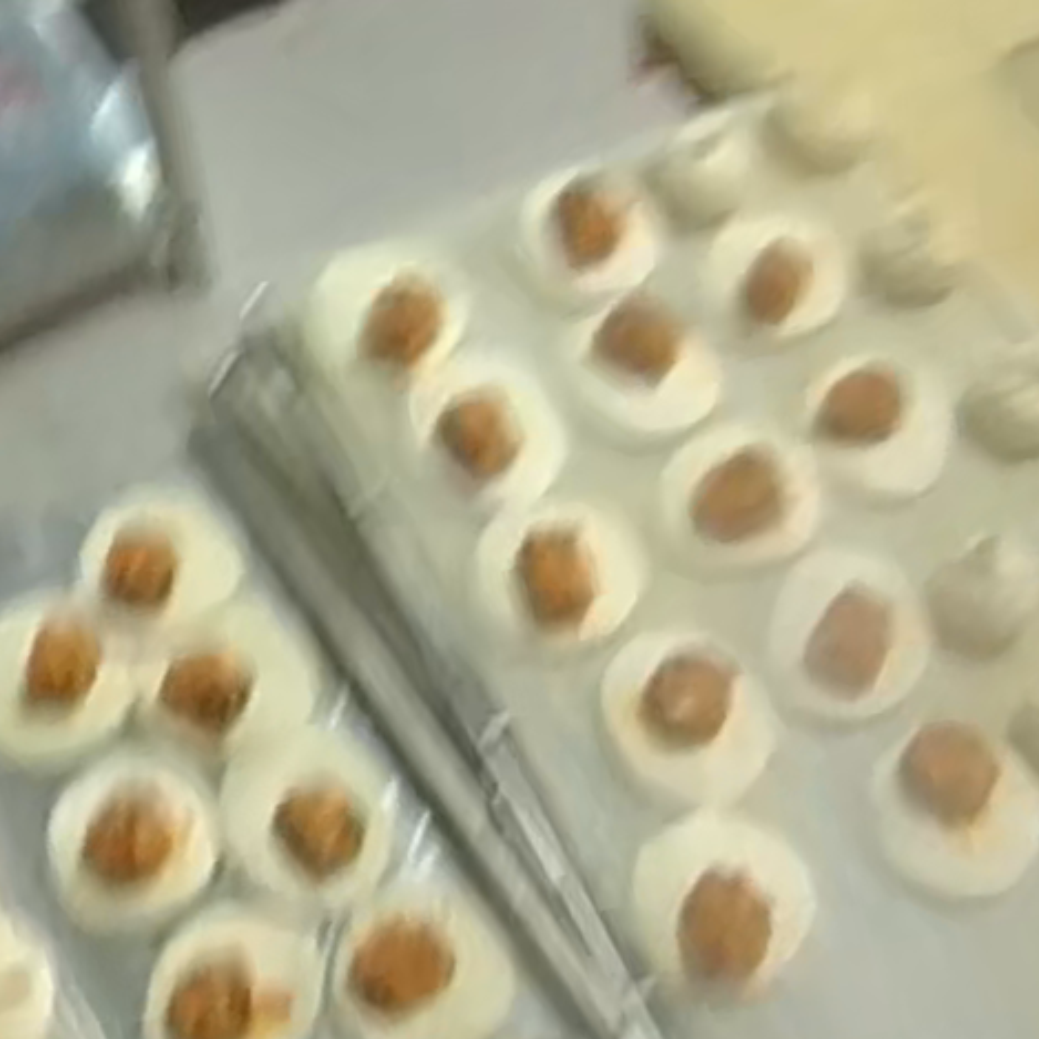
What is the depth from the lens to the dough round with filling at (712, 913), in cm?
74.9
